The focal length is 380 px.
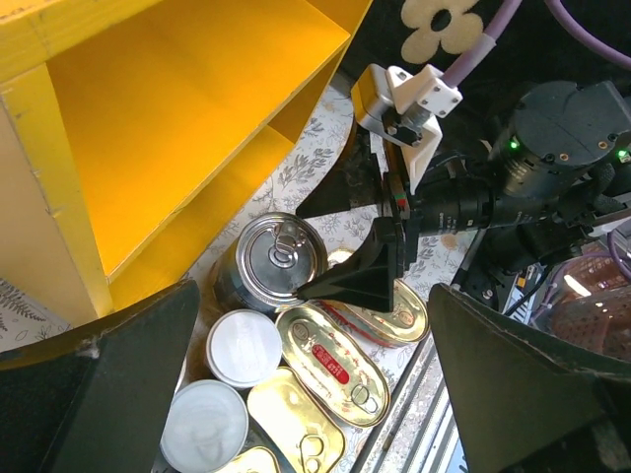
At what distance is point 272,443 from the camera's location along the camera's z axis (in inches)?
13.05

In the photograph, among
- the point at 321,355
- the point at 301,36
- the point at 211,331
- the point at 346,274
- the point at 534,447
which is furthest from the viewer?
the point at 321,355

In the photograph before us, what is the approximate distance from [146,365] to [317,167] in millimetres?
459

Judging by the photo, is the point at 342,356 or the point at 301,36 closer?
the point at 301,36

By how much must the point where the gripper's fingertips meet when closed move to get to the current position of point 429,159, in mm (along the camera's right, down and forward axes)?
(75, -71, 95)

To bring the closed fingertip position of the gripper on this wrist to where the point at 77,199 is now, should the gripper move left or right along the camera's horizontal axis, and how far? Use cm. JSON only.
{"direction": "left", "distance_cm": 7.6}

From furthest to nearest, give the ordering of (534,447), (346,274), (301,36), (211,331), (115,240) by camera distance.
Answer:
1. (301,36)
2. (211,331)
3. (346,274)
4. (115,240)
5. (534,447)

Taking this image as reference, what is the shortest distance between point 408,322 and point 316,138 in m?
0.295

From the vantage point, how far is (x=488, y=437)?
0.096 metres

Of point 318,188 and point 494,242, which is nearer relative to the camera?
point 318,188

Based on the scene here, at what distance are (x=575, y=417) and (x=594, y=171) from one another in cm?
25.9

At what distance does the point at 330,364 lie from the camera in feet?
1.274

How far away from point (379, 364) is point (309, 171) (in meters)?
0.268

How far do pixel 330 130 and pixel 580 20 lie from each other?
0.330 meters

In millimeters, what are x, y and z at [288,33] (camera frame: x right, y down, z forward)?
(-27, -188, 342)

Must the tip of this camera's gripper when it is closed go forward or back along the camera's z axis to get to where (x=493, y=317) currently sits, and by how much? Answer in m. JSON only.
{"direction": "back", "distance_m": 0.046}

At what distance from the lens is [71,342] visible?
0.086 meters

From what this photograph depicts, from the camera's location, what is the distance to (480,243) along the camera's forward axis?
59.5cm

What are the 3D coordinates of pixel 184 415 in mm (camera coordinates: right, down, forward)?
(-103, 135, 294)

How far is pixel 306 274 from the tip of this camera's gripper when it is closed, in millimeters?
190

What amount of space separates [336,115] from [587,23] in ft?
1.083

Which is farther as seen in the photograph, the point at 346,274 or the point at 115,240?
the point at 346,274

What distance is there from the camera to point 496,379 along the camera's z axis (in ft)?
0.298

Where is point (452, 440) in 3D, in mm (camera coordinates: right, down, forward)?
(157, 233, 444)

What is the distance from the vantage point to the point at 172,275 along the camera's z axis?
1.299ft

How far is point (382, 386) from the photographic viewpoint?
0.396 meters

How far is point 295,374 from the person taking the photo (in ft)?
1.184
